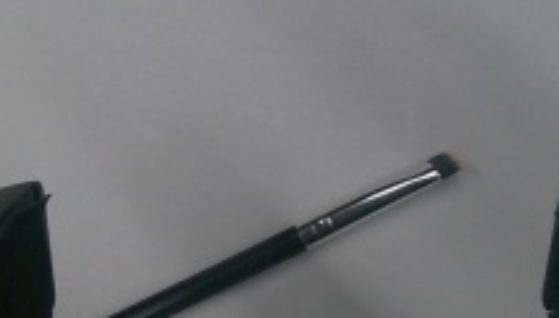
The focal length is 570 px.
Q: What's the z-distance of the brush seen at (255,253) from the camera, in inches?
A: The distance between the lens and the brush seen at (255,253) is 6.3 inches.
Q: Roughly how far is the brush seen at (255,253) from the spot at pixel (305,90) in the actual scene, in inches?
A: Between the brush seen at (255,253) and the spot at pixel (305,90), the distance is 2.0 inches.
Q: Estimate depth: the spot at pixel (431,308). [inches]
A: The spot at pixel (431,308) appears at a camera distance of 6.2 inches.
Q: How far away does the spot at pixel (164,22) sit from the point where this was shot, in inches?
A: From where the picture was taken, the spot at pixel (164,22) is about 6.9 inches away.
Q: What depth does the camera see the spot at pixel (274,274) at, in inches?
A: The depth at the spot at pixel (274,274) is 6.3 inches.
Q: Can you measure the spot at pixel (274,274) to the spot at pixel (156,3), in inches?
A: Between the spot at pixel (274,274) and the spot at pixel (156,3), the distance is 3.5 inches.
